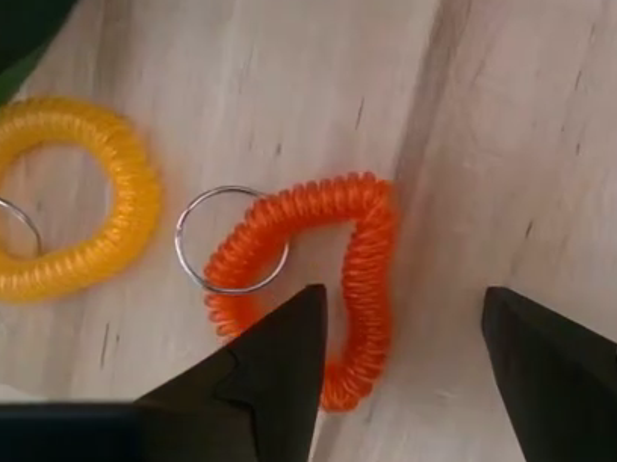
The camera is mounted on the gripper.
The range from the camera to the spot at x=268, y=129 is 4.4 in.
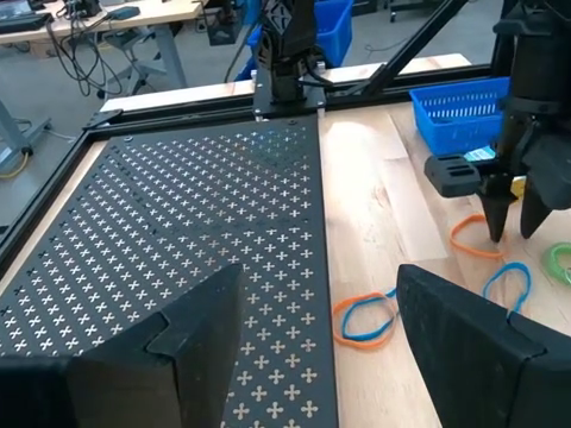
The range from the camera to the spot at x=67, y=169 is 24.9 in.
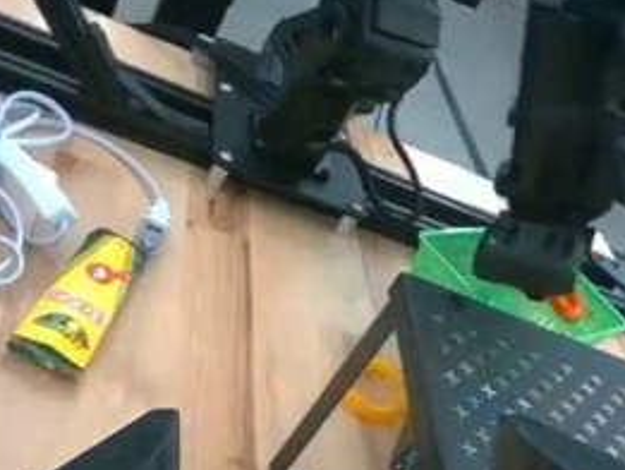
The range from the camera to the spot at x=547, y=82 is 16.5 in.
